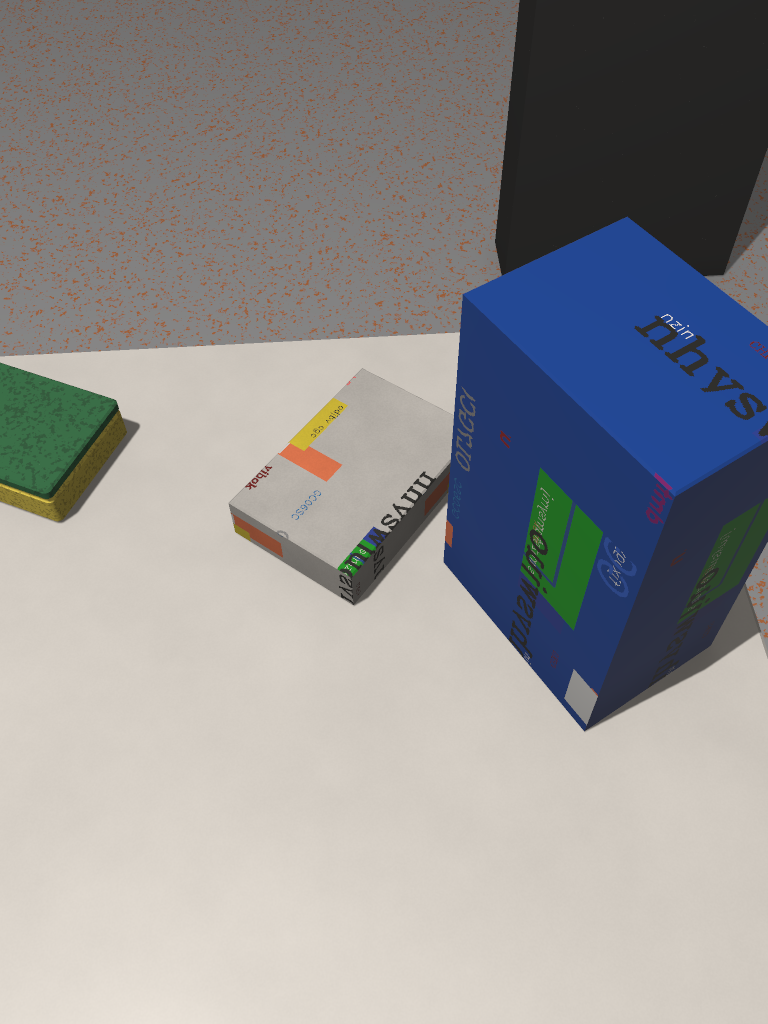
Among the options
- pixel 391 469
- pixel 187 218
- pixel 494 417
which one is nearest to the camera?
pixel 494 417

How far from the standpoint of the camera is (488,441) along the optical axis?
340 mm

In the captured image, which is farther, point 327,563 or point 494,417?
point 327,563

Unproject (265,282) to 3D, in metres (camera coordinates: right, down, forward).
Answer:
(-0.203, -0.394, 1.682)

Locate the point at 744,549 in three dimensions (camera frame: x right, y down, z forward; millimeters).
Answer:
(123, 13, 334)

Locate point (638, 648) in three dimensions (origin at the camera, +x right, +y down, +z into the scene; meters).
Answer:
(0.090, 0.048, 0.345)

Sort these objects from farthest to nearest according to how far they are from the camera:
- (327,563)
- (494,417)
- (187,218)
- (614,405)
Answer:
(187,218), (327,563), (494,417), (614,405)

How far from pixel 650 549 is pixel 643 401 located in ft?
0.140

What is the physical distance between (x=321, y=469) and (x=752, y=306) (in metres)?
1.400

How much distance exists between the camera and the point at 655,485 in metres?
0.266

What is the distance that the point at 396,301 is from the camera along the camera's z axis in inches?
65.00

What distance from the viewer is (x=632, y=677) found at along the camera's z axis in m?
0.369

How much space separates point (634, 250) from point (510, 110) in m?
1.309

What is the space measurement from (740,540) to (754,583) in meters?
1.069

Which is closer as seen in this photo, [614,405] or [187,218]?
[614,405]

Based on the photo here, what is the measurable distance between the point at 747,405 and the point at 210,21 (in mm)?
2247

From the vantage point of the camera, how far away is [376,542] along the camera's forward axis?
41.1cm

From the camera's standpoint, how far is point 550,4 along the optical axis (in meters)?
1.281

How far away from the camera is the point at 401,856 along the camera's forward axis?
14.12 inches

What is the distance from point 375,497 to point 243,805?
0.139m

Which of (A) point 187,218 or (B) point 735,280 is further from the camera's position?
(A) point 187,218

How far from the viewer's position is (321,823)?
1.201 ft

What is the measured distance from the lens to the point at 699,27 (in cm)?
131.9
